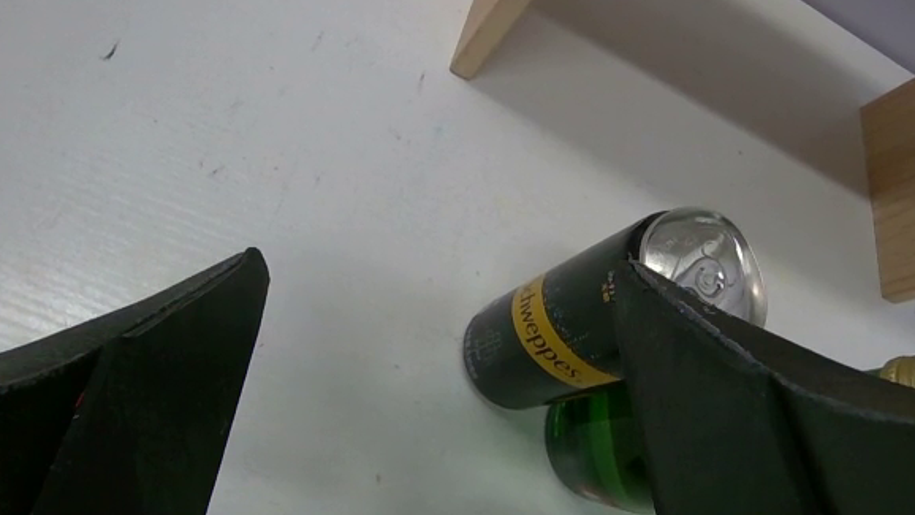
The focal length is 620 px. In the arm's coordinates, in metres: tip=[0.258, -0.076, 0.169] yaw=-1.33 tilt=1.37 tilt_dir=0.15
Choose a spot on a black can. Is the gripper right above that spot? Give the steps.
Black can: at (539, 346)
Where the gripper would land: (295, 382)
Gap right in the image ~ 0.080 m
Gap up in the image ~ 0.009 m
Image right, in the arm's axes = (cos(yaw), sin(yaw)) = (cos(-1.33), sin(-1.33)) = (0.238, -0.971)
Image up, in the arm's axes = (-sin(yaw), cos(yaw)) = (0.971, 0.238)
Move = gap right * image right + gap up * image up = 0.080 * (0.238, -0.971) + 0.009 * (0.971, 0.238) = (0.028, -0.076) m
Goal = tip + move = (0.258, -0.076) + (0.028, -0.076) = (0.286, -0.152) m
Distance to move = sqrt(0.028**2 + (-0.076)**2) = 0.081 m
Lined up (within 0.02 m)? 0.081 >= 0.02, so no
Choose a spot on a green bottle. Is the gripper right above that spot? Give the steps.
Green bottle: at (592, 431)
Where the gripper would land: (295, 382)
Gap right in the image ~ 0.126 m
Gap up in the image ~ -0.018 m
Image right, in the arm's axes = (cos(yaw), sin(yaw)) = (cos(-1.33), sin(-1.33)) = (0.238, -0.971)
Image up, in the arm's axes = (-sin(yaw), cos(yaw)) = (0.971, 0.238)
Move = gap right * image right + gap up * image up = 0.126 * (0.238, -0.971) + (-0.018) * (0.971, 0.238) = (0.013, -0.127) m
Goal = tip + move = (0.258, -0.076) + (0.013, -0.127) = (0.271, -0.203) m
Distance to move = sqrt(0.013**2 + (-0.127)**2) = 0.128 m
Lined up (within 0.02 m)? 0.128 >= 0.02, so no
